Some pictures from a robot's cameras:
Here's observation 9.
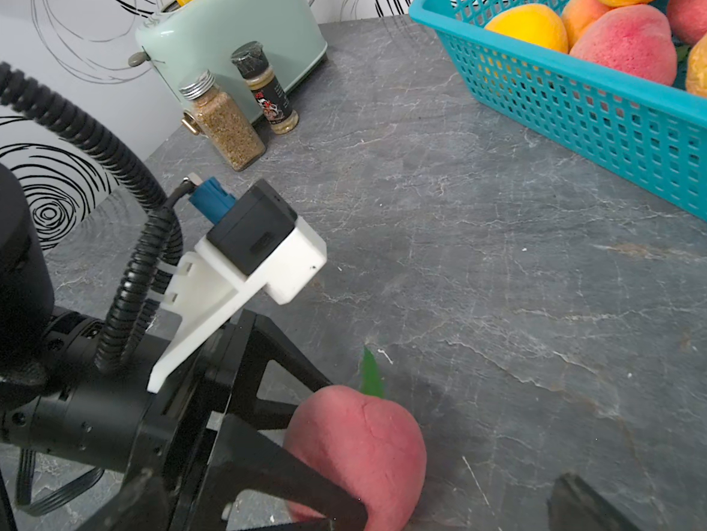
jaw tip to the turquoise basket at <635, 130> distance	24.0 cm
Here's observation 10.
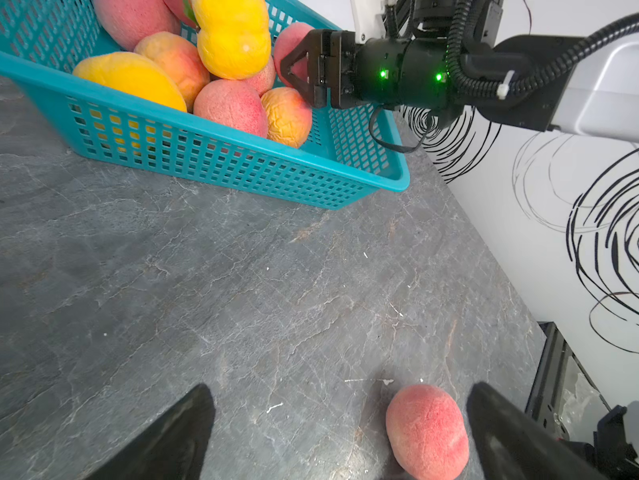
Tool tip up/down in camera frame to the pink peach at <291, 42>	up
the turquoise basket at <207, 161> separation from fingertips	23.2 cm
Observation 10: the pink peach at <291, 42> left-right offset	left by 5.7 cm
